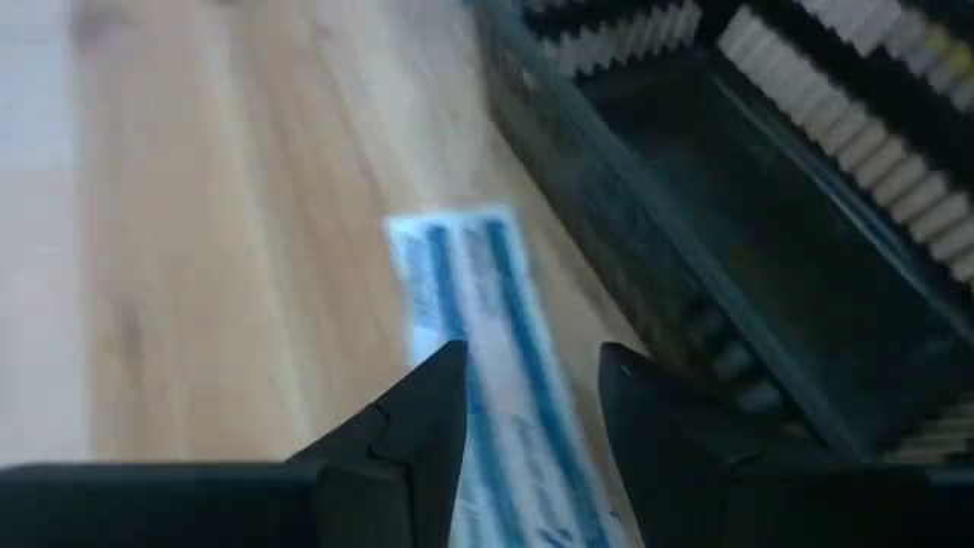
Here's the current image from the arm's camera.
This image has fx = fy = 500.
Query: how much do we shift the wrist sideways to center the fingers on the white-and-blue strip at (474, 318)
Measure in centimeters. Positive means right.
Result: -1.4
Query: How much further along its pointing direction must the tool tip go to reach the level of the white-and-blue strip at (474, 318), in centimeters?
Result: 1.6
